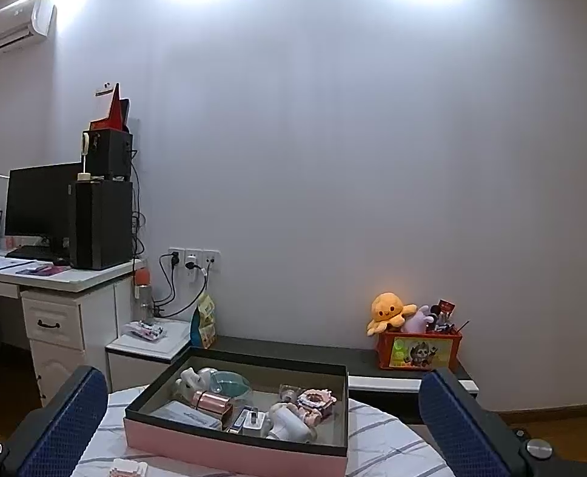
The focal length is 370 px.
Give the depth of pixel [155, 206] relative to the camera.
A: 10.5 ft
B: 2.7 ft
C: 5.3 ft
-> C
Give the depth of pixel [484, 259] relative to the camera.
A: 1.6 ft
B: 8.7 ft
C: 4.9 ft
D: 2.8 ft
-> C
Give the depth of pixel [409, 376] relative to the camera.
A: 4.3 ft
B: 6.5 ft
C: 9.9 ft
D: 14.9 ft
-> A
